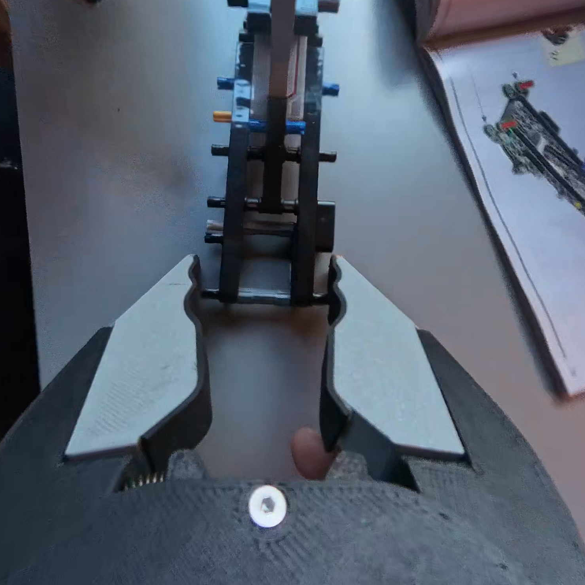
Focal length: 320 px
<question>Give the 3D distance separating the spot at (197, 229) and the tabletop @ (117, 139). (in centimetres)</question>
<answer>6.6 cm</answer>
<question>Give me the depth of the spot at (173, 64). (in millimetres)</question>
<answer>169 mm</answer>
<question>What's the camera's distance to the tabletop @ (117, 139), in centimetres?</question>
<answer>15.9 cm</answer>
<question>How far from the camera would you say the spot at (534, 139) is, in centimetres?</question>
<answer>18.1 cm</answer>
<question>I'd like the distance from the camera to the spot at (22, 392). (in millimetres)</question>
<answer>251 mm</answer>
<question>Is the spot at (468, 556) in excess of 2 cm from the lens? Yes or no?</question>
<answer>yes</answer>
